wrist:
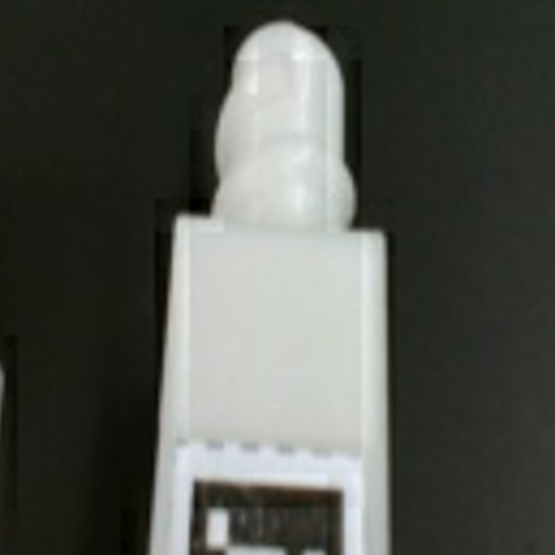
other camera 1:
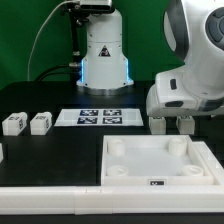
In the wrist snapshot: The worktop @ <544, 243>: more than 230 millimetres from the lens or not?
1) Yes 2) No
2

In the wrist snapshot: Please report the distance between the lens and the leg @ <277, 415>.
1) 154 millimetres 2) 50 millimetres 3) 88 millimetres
3

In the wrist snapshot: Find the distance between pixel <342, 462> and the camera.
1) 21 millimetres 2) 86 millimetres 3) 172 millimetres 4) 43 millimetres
2

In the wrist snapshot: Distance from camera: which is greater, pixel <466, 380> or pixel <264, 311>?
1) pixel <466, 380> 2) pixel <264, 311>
1

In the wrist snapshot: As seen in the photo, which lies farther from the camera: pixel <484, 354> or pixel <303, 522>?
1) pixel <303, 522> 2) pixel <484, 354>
2

